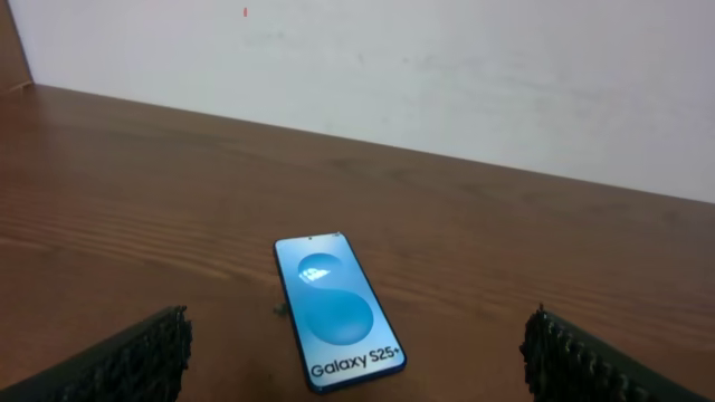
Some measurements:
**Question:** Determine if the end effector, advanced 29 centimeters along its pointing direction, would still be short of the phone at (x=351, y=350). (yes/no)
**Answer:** No

